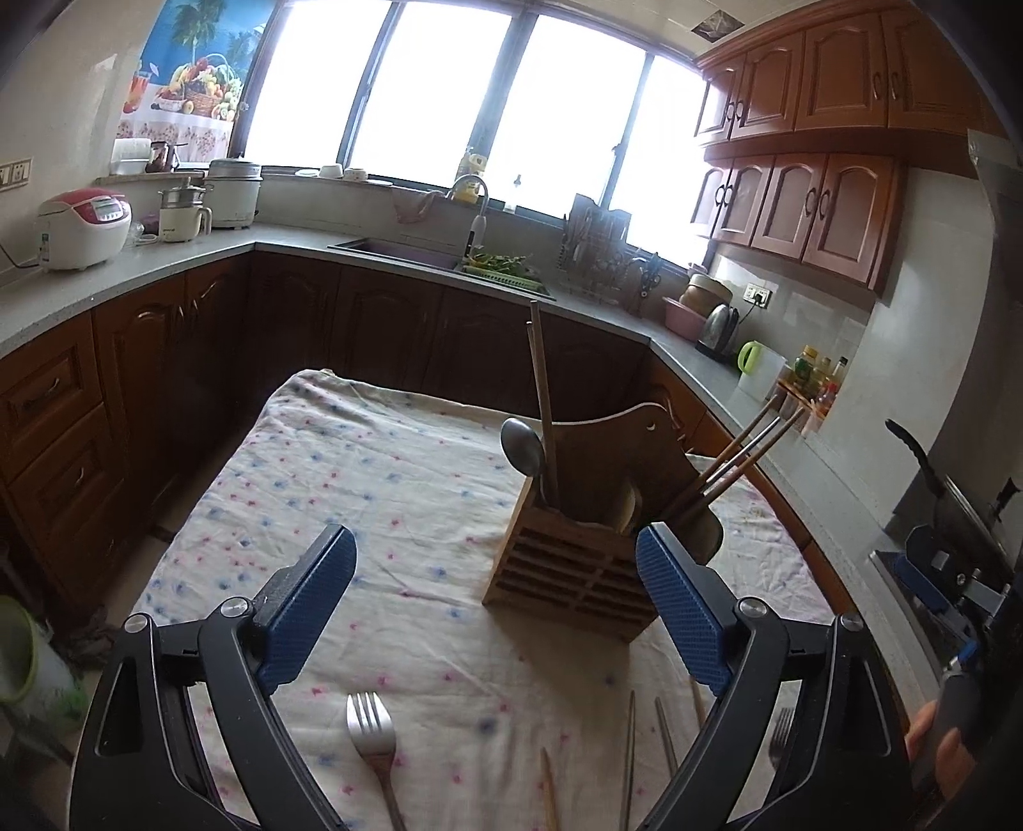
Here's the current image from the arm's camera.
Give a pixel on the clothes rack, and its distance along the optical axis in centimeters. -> Not in frame
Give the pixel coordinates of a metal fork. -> x=374, y=735
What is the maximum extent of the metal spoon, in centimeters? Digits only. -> 3.8
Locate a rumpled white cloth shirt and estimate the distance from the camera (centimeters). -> Not found
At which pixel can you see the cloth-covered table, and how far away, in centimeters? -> x=358, y=486, 37.8 centimetres
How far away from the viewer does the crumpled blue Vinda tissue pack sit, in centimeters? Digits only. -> Not in this picture
